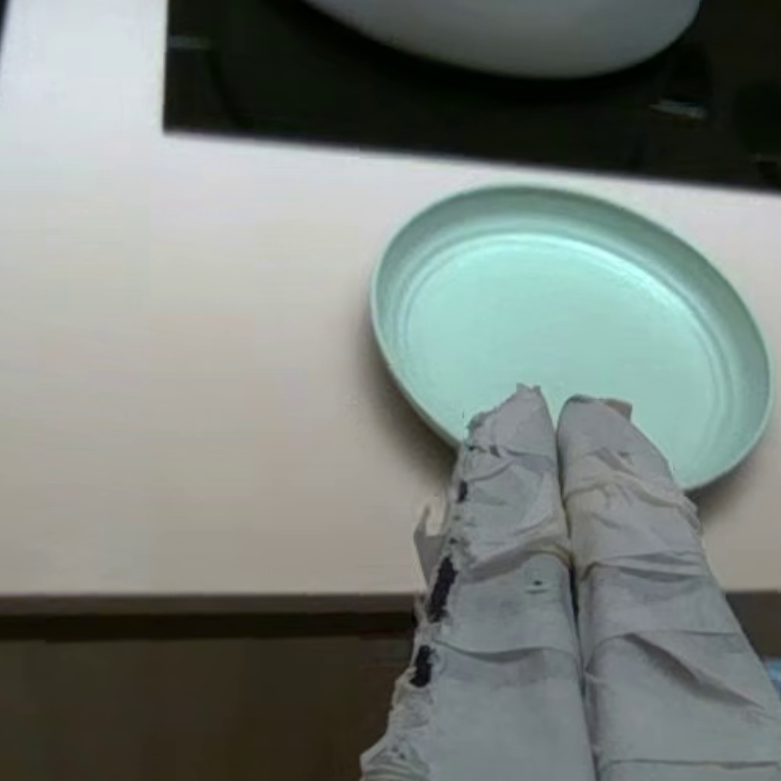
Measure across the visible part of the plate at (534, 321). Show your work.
Physical span ≈ 19.6 cm
Edge pixels: (369, 292), (771, 364)
Span in the image = √((771 − 369)² + (364 − 292)²) = 408 px
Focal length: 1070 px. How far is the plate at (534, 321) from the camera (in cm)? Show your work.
Depth = focal length × physical span ÷ span in the image = 1070 × 19.6 ÷ 408 = 51.4 cm
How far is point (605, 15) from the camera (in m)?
0.60
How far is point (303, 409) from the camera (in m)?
0.46
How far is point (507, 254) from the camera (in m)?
0.54
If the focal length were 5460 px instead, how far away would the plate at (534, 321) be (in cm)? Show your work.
Depth = focal length × physical span ÷ span in the image = 5460 × 19.6 ÷ 408 = 262.3 cm
